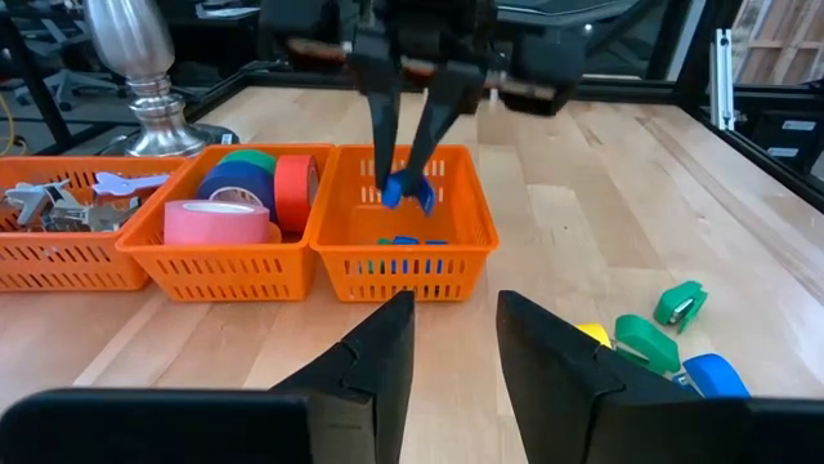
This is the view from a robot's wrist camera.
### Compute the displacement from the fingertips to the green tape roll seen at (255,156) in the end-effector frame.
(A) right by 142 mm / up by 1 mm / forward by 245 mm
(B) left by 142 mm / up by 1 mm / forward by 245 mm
B

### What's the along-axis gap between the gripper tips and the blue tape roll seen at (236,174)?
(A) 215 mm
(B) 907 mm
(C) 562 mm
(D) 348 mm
A

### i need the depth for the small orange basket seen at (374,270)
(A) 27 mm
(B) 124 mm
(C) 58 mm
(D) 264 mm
D

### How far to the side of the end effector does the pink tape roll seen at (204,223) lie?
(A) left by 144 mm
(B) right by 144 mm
A

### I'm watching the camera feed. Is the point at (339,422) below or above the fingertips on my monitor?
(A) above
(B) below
B

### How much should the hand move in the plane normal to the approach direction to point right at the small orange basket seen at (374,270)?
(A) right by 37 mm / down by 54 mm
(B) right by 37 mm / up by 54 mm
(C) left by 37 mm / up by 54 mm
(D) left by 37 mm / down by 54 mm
D

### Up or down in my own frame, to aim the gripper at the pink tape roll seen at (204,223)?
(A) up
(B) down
B

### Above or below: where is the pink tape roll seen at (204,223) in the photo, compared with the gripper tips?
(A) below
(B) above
B

